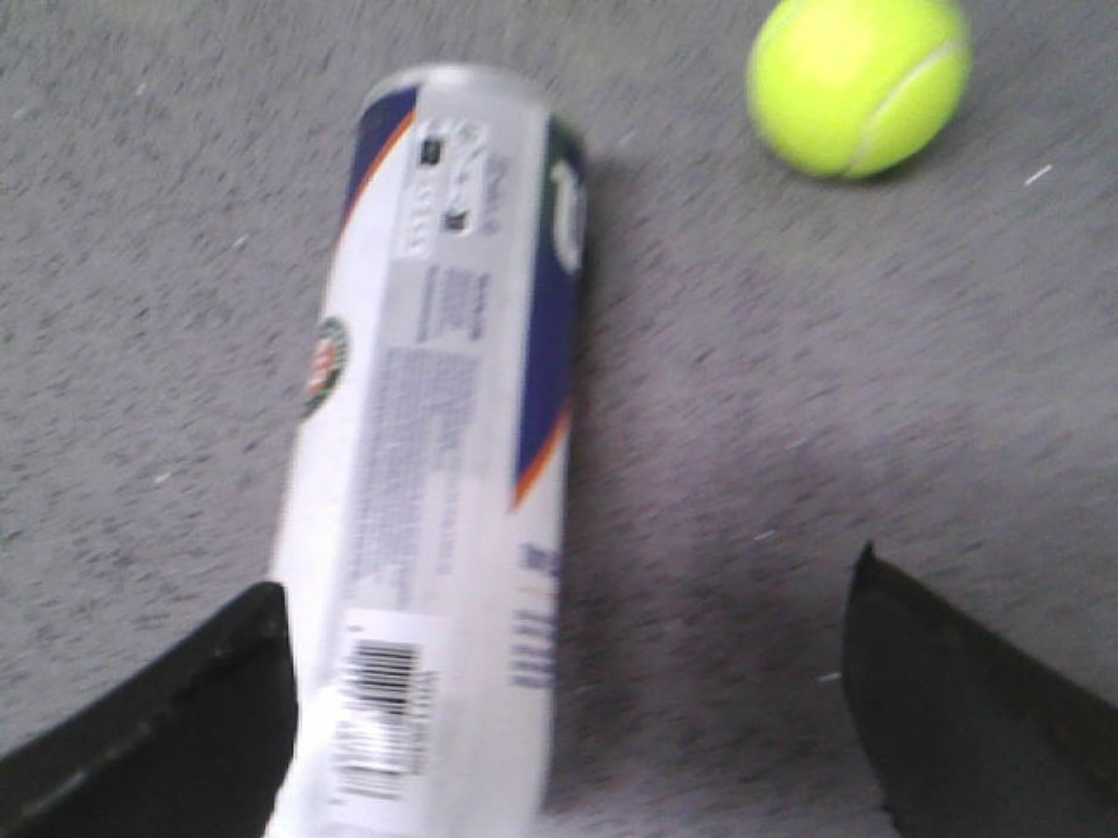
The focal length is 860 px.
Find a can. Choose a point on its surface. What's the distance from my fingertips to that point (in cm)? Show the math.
Where the fingertips would meet: at (575, 634), depth ≈ 11.7 cm
Can: at (416, 563), depth ≈ 20.2 cm
Forward = object depth - fingertip depth = 20.2 - 11.7 = 8.5 cm
Right of the fingertips ≈ -3.5 cm
Down from the fingertips ≈ 0.7 cm
Straight-line distance = √(forward² + right² + down²) = √(8.5² + (-3.5)² + 0.7²) = 9.2 cm
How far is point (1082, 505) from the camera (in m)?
0.26
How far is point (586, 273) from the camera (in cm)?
30.6
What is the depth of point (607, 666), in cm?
25.7
